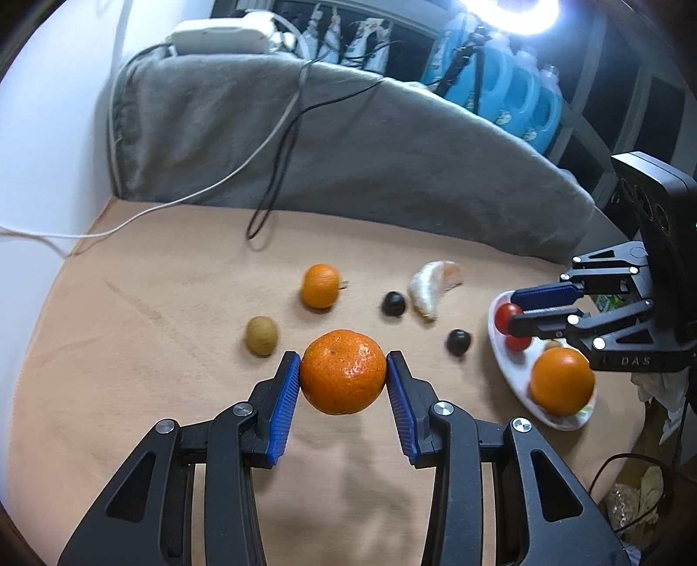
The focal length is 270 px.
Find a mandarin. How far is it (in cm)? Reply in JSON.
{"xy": [343, 377], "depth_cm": 10.3}
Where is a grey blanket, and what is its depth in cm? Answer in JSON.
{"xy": [349, 144], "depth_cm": 27.4}
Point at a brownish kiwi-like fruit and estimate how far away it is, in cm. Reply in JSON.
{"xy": [262, 335], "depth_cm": 17.7}
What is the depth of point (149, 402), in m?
0.130
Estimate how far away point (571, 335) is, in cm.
11.7
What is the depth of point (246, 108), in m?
0.222
